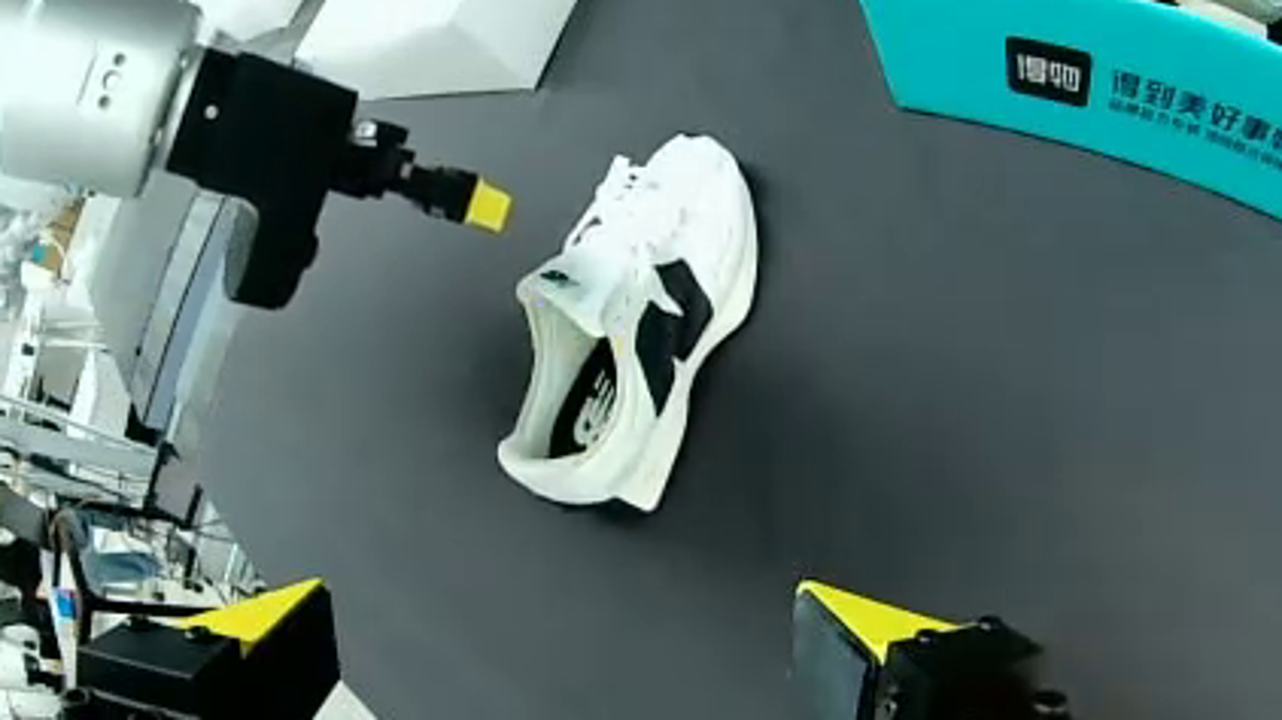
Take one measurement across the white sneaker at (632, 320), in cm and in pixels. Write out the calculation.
Physical size ≈ 13.3 cm
Endpoints: (533, 274), (706, 356)
Size in pixels = sqrt((706 - 533)^2 + (356 - 274)^2) = 191 px
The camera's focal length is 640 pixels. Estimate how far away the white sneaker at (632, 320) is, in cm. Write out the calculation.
Depth = focal length * physical size / size in pixels = 640 * 13.3 / 191 = 44.6 cm
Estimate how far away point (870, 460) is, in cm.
37.4
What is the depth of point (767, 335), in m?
0.439
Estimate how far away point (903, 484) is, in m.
0.357
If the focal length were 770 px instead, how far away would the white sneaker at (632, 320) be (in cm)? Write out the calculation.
Depth = focal length * physical size / size in pixels = 770 * 13.3 / 191 = 53.6 cm
